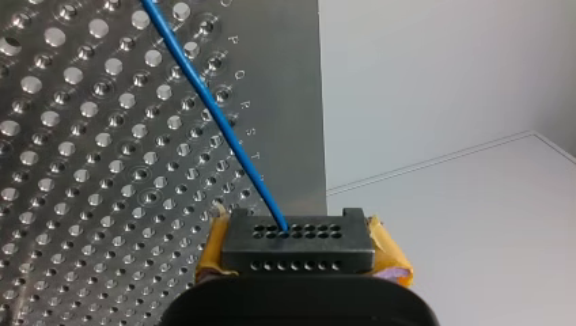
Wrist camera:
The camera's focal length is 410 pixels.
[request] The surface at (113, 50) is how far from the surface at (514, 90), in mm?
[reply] The actual distance between the surface at (514, 90) and the surface at (113, 50) is close to 1346 millimeters.
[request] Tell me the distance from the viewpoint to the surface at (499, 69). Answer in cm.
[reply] Measured from the camera, the surface at (499, 69) is 121.1 centimeters away.
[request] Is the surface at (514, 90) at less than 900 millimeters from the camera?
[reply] No.
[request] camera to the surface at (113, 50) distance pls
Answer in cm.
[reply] Measured from the camera, the surface at (113, 50) is 20.5 centimeters away.
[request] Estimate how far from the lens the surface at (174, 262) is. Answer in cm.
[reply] Relative to the camera, the surface at (174, 262) sits at a depth of 31.2 centimeters.
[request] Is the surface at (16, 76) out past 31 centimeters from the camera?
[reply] No.
